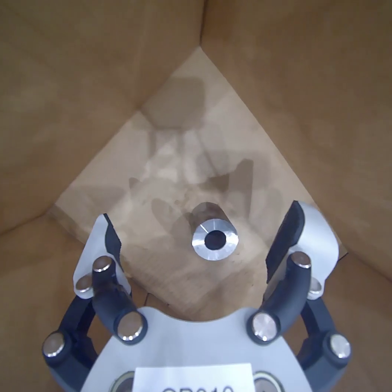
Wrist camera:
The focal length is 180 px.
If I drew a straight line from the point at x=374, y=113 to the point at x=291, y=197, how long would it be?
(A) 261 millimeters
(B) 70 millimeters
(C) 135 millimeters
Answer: C
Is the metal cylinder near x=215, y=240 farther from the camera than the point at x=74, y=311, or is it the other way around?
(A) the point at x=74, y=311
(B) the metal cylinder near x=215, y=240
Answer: B
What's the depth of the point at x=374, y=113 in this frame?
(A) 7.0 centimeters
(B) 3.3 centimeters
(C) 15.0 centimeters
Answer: A
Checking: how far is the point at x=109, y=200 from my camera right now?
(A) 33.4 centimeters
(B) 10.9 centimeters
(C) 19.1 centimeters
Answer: C
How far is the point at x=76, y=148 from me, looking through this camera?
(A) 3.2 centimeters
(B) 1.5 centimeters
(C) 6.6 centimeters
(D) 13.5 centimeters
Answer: D
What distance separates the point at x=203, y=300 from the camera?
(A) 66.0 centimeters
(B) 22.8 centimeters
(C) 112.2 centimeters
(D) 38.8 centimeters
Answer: B
